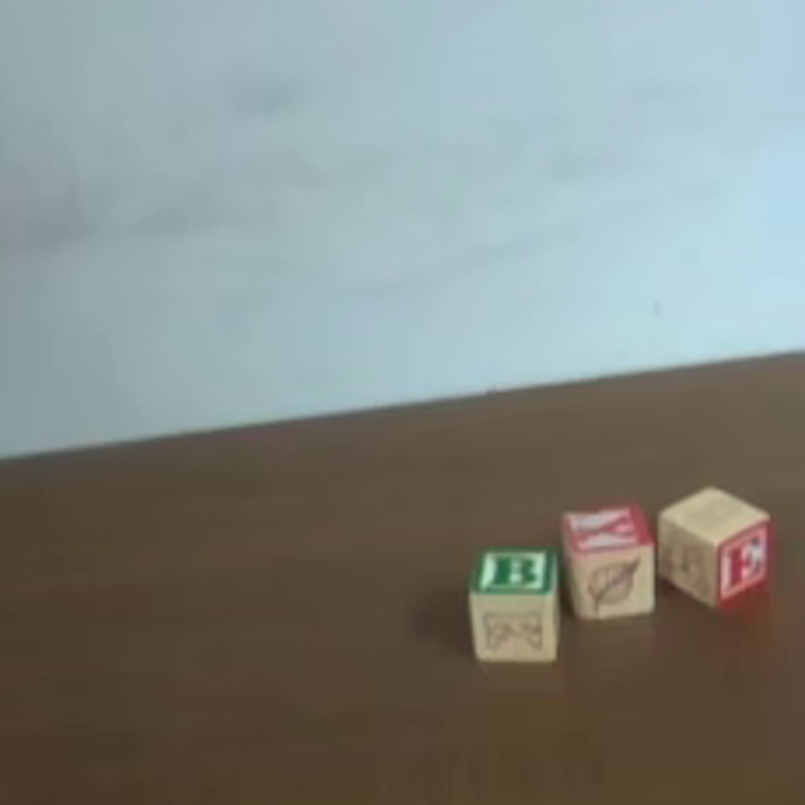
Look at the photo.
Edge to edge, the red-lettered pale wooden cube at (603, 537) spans 3.2cm.
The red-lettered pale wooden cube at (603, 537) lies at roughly 42.8cm from the camera.
